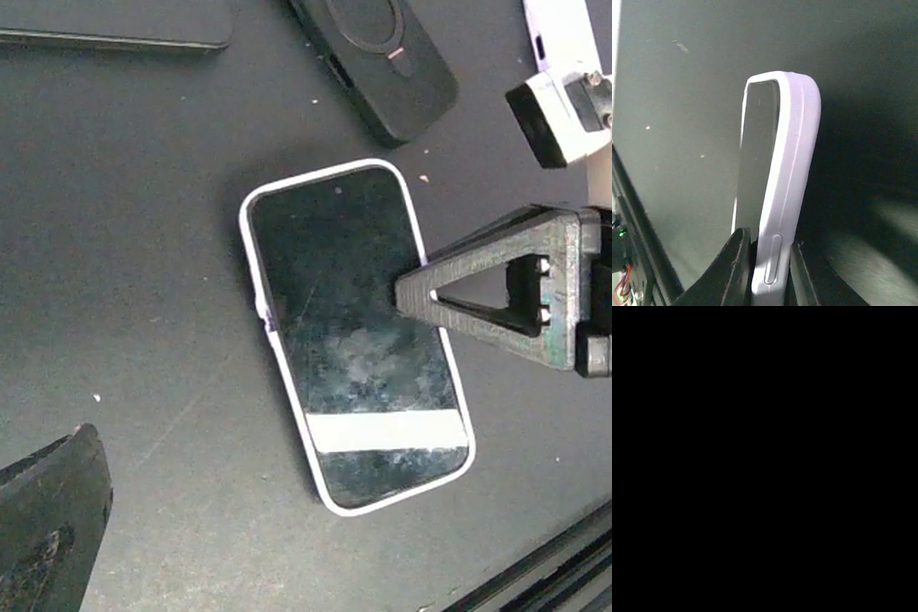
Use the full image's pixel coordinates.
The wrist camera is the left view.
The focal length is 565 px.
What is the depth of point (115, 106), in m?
0.232
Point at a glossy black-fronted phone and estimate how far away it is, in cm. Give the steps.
Position in the image: (346, 319)
Opposite edges: (312, 174), (400, 499)
Apparent size = sqrt((400 - 312)^2 + (499 - 174)^2) = 337 px
Real size ≈ 15.4 cm
Distance = focal length * real size / apparent size = 565 * 15.4 / 337 = 25.8 cm
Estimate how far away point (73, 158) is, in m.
0.218
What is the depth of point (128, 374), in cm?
21.6
